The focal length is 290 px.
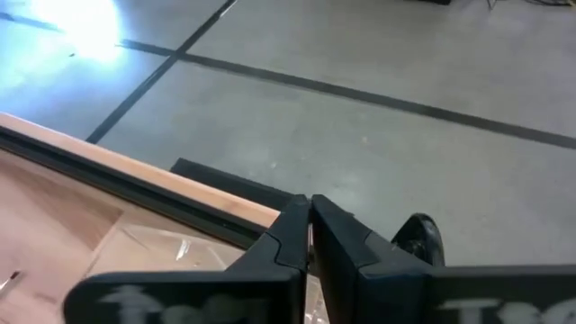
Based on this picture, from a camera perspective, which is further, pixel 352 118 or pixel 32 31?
pixel 32 31

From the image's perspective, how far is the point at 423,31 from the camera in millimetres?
1839

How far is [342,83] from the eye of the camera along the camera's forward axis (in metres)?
1.600

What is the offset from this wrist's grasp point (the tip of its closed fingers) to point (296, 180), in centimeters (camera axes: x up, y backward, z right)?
(-7.1, -115.3, 3.5)

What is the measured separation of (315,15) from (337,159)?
1201 millimetres

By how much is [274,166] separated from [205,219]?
3.486 ft

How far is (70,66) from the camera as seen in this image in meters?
1.829

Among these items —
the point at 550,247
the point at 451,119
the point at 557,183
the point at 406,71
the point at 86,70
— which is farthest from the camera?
the point at 86,70

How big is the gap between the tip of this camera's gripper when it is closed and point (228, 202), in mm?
158

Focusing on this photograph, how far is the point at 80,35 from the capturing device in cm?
203.3

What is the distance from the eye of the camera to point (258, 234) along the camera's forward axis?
0.762 ft

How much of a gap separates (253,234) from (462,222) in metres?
1.145

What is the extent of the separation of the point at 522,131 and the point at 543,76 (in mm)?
460

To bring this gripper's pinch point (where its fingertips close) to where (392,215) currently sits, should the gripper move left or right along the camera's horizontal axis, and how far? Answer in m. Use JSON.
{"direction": "right", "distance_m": 0.410}

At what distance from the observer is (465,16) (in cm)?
191.3

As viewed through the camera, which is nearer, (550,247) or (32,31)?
(550,247)

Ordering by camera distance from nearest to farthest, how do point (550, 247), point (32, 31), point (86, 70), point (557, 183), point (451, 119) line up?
point (550, 247) < point (557, 183) < point (451, 119) < point (86, 70) < point (32, 31)

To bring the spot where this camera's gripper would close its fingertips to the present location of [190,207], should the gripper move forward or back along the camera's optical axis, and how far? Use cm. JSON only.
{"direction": "forward", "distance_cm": 14.1}

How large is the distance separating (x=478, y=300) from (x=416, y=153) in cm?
139.5

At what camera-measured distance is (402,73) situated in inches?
63.80

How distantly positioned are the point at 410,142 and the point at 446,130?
19.8cm

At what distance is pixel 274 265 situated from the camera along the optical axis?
0.193 ft

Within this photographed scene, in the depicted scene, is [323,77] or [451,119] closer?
[451,119]

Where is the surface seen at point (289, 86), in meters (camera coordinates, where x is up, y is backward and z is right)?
(0.397, -1.603, 0.018)

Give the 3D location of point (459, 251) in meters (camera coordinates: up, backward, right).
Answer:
(-0.335, -1.056, 0.631)

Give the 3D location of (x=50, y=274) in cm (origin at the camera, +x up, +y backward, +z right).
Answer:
(-9.4, -23.7, -19.3)

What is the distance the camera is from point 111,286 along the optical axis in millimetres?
33
